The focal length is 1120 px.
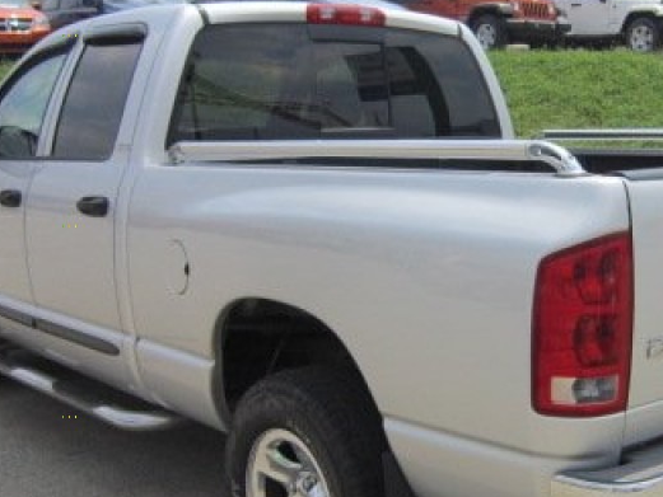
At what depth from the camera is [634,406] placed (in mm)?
2679

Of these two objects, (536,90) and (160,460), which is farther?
(536,90)

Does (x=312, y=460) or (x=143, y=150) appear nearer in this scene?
(x=312, y=460)

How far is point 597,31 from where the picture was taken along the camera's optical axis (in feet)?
73.6

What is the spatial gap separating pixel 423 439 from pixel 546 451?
15.9 inches

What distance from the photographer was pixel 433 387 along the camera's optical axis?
9.49 feet

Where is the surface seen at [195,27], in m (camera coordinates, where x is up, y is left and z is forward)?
(0.83, 0.50, 4.30)

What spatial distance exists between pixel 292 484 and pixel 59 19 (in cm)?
1964

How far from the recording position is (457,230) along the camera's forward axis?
2.83m

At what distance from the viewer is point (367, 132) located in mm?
4557

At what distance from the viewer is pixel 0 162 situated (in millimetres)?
5310

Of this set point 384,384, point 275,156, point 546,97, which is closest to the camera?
point 384,384

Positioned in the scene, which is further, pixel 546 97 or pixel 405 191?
pixel 546 97

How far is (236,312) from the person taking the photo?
3.76 m

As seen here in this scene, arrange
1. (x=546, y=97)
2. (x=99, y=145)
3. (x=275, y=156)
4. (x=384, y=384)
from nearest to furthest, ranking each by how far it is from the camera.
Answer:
(x=384, y=384) < (x=275, y=156) < (x=99, y=145) < (x=546, y=97)

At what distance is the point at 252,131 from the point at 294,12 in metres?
0.53

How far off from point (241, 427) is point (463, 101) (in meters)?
2.00

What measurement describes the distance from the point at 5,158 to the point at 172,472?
1620 mm

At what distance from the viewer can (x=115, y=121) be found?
4469mm

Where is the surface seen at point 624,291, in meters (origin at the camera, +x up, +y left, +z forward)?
(-0.10, -0.70, 2.61)

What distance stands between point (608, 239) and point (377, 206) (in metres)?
0.76

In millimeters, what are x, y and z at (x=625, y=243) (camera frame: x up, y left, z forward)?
(13, -697, 2602)

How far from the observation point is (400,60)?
472 cm
